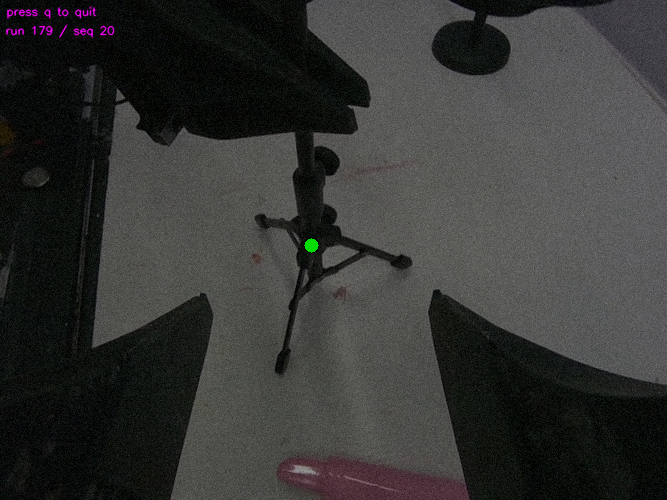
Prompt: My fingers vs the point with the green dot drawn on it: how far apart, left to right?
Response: left by 1.0 cm

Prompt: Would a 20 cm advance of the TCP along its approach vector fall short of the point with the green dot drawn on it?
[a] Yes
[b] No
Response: [b]

